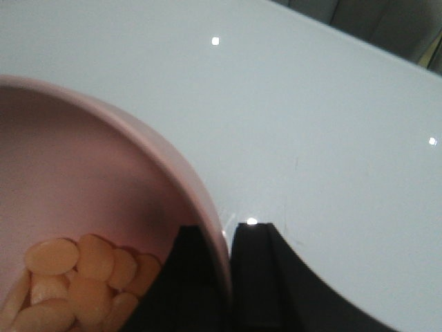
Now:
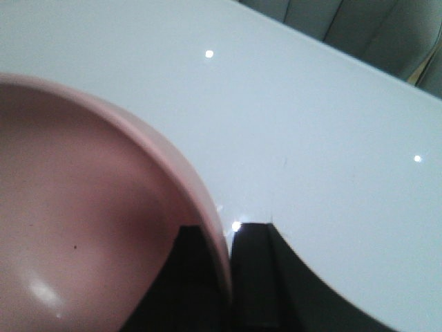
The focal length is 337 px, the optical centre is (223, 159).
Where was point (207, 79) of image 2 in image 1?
[213, 69]
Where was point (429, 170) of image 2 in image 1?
out of view
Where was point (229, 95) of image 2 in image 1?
[236, 85]
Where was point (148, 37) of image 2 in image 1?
[150, 28]
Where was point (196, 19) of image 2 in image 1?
[198, 7]
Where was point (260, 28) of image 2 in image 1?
[265, 13]
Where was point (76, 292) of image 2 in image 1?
out of view
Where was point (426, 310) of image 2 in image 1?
out of view
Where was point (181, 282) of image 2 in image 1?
on the gripper
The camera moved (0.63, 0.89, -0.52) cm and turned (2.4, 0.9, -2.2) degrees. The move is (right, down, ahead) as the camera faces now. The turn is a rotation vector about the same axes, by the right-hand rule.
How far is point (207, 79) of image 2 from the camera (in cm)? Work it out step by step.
Same point in image 1: (213, 69)
Lens distortion: small
Corrected for the turn = (213, 69) rotated by (-2.4, -0.9, 2.2) degrees = (211, 84)
Disparity in y = 84 - 79 = 5 px, too small to triangulate
Estimated depth ≈ 51.7 cm
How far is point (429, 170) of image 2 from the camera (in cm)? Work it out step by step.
Same point in image 1: out of view, so can't triangulate
Estimated depth ≈ 44.5 cm
